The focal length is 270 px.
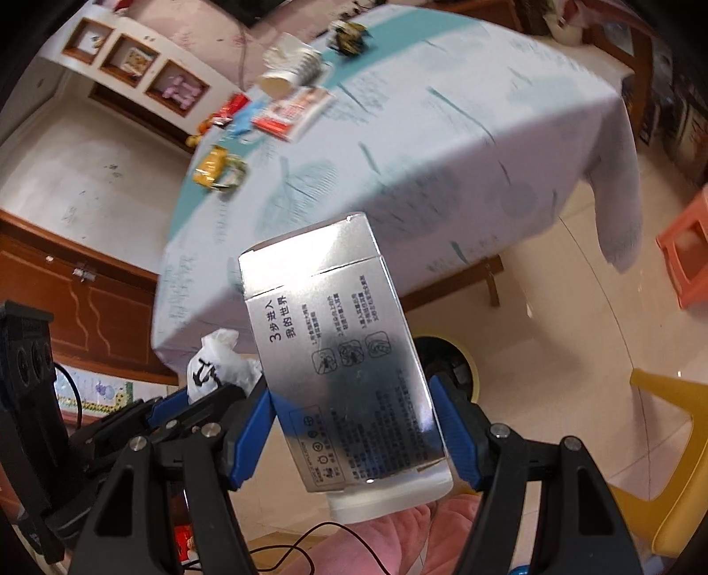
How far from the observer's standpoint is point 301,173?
226 mm

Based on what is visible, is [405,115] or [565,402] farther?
[565,402]

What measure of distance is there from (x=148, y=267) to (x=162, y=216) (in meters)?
0.61

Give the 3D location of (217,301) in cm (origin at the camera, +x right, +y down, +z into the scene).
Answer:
(-14.1, -0.3, 25.5)

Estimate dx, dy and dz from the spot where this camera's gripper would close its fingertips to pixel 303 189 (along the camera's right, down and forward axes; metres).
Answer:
(-0.046, -0.135, 0.087)

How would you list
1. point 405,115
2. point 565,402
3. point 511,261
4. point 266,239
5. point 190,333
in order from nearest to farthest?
point 405,115, point 266,239, point 190,333, point 565,402, point 511,261

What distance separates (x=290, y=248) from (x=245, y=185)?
0.790 feet

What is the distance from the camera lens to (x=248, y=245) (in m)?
0.24

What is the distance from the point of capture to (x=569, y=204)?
23.78 inches

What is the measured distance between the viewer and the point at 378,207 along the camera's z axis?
17.9 centimetres

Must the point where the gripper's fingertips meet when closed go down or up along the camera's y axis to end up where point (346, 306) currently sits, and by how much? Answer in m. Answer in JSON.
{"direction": "up", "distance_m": 0.036}

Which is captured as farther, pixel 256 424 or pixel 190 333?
pixel 190 333

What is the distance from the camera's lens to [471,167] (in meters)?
0.15

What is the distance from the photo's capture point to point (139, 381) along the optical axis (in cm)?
135.7

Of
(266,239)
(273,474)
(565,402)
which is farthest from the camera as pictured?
(273,474)

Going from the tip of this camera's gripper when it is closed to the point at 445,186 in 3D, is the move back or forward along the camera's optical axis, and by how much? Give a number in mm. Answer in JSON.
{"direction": "forward", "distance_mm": 38}

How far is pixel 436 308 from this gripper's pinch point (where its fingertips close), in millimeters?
695

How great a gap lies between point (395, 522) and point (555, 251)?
2.683 feet

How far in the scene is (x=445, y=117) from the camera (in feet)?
0.51

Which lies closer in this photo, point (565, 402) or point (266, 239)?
point (266, 239)

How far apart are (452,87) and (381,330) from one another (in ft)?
0.69

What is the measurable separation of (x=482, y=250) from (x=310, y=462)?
24.4cm

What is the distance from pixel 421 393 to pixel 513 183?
0.17 m

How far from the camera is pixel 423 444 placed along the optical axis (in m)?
0.09

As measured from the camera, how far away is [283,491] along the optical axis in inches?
35.08

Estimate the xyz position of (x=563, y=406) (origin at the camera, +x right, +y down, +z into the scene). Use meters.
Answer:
(0.545, 0.265, 0.512)

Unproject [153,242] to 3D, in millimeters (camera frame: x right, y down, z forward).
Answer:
(-1789, -552, 1876)
